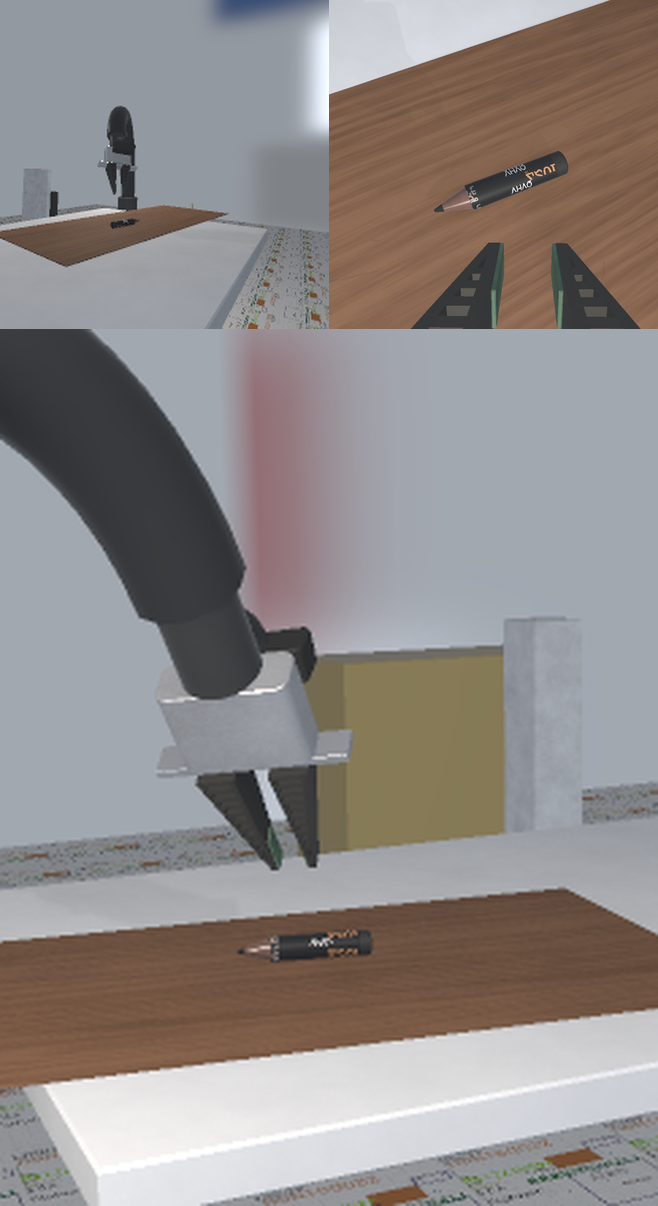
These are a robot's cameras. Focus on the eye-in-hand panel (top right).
left/right distance from the fingertips to the marker at [507, 183]
Answer:
The sideways correction needed to align the end effector with the marker at [507, 183] is 1.3 cm to the left.
How far above or below the gripper's pointing line is the marker at [507, 183] in the wrist camera image?
Answer:
Looking through the wrist camera, the vertical separation between the gripper's forward line and the marker at [507, 183] is 0.4 cm up.
What's the along-axis gap between the gripper tips and the marker at [507, 183]?
Answer:
Only counting the approach direction, the marker at [507, 183] is forward of the fingertip plane by 7.8 cm.
